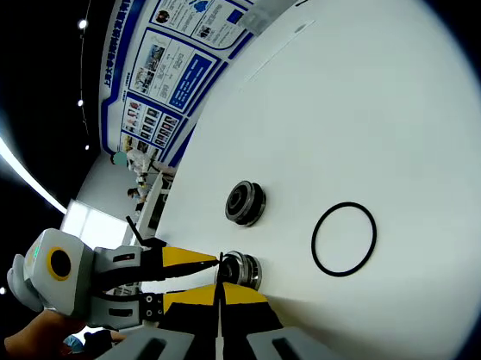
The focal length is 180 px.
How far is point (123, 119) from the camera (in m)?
2.887
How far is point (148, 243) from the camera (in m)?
0.456
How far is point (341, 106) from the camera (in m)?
0.115
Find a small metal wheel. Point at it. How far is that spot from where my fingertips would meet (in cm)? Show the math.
Where the fingertips would meet: at (225, 281), depth ≈ 12.5 cm
Small metal wheel: at (246, 204), depth ≈ 15.9 cm
Forward = object depth - fingertip depth = 15.9 - 12.5 = 3.4 cm
Right of the fingertips ≈ 1.9 cm
Down from the fingertips ≈ -5.6 cm
Distance = sqrt(forward^2 + right^2 + down^2) = sqrt(3.4^2 + 1.9^2 + (-5.6)^2) = 6.8 cm
